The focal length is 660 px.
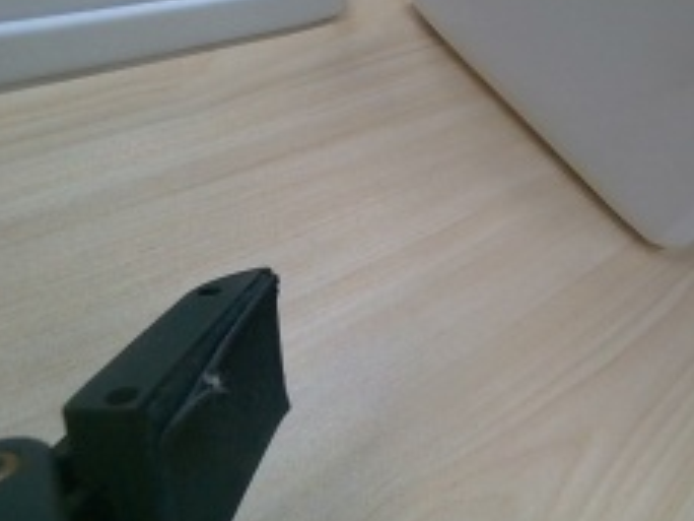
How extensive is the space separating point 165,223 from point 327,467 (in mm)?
92

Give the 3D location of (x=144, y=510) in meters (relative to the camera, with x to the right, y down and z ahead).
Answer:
(-0.020, 0.025, 0.069)

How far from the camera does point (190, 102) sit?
25.1 centimetres

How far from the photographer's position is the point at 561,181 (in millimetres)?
272

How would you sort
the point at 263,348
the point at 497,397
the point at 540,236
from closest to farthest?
the point at 263,348 → the point at 497,397 → the point at 540,236

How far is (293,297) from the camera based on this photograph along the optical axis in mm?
211

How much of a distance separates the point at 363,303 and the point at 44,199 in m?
0.099

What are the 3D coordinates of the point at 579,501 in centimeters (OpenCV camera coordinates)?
(6.9, 7.2, 18.7)

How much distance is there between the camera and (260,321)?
92 mm

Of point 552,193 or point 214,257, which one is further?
point 552,193

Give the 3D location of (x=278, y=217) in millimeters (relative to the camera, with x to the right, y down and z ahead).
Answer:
(-22, -14, 228)

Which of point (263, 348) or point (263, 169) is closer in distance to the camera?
point (263, 348)

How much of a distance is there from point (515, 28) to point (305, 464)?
192mm

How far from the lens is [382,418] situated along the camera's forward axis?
19.0cm

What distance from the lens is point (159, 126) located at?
0.240 meters

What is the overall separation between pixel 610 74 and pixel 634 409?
0.124m

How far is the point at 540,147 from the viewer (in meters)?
0.282

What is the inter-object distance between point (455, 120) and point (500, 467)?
0.152 metres

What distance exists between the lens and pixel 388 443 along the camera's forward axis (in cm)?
18.6

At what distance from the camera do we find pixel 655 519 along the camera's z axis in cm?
18.7

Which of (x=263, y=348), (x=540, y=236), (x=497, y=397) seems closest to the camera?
(x=263, y=348)

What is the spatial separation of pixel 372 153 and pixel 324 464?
12.3cm
